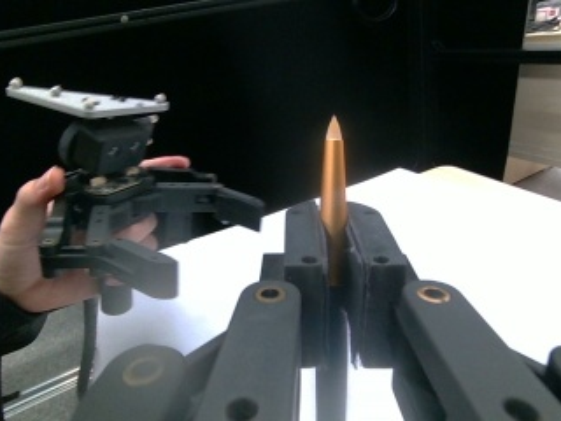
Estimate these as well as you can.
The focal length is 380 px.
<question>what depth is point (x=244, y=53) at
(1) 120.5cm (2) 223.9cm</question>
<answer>(1)</answer>
